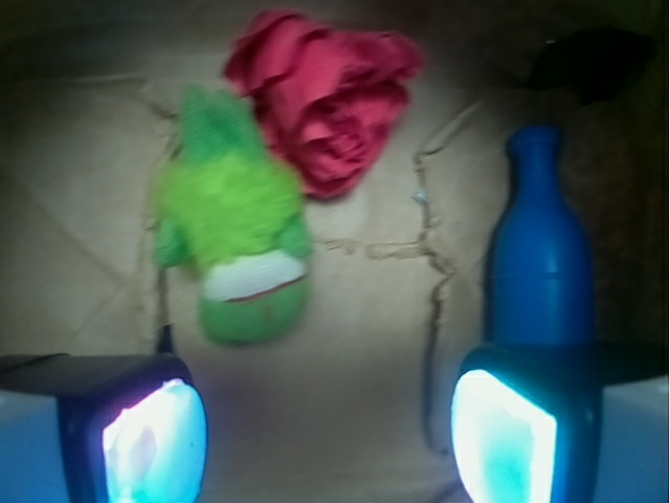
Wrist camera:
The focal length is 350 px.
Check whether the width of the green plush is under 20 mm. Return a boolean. False
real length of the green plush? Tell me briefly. 73 mm.
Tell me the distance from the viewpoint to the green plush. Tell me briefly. About 95 mm from the camera.
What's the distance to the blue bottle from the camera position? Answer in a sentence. It's roughly 114 mm from the lens.
